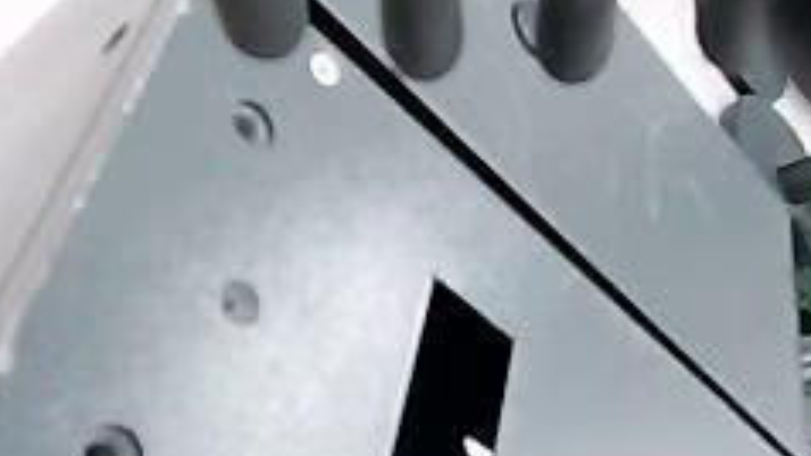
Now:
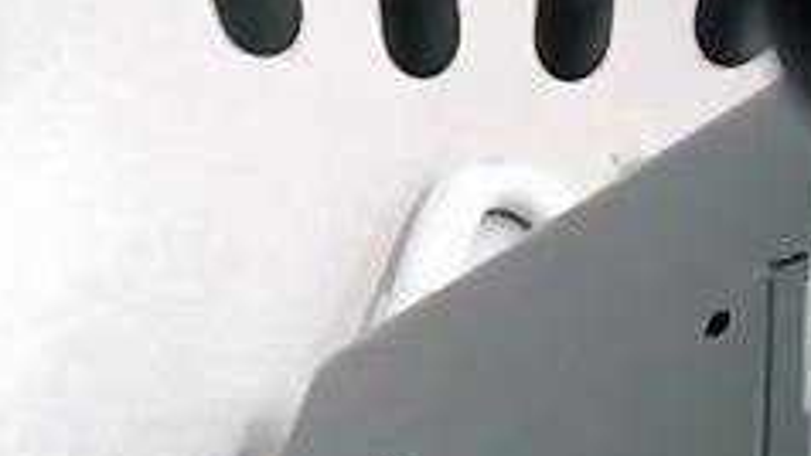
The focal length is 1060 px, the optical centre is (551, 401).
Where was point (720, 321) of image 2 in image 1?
[119, 34]
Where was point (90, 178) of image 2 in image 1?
out of view
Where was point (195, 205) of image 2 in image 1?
out of view
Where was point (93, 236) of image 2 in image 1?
out of view
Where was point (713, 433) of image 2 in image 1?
[52, 154]
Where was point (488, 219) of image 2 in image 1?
hidden
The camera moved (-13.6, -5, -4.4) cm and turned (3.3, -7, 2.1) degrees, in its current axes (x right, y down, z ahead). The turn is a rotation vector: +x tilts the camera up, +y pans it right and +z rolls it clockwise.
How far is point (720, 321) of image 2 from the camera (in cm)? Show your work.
Match in image 1: (119, 34)
Lens distortion: small
With the camera's turn undone = (119, 34) rotated by (-3.3, 7, -2.1) degrees = (258, 127)
Shift in x = 258 - 720 = -462 px
Pixels from centre = 258 - 551 = -293 px
Depth = (focal length * move right - pixels from centre * move ahead) / shift = (1060 * (-13.6) - (-293) * (-4.4)) / (-462) = (-14416 - 1289.2) / (-462) = -15705.2 / (-462) = 34.0 cm
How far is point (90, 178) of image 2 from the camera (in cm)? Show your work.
Match in image 1: out of view, so can't triangulate
Depth ≈ 64.5 cm
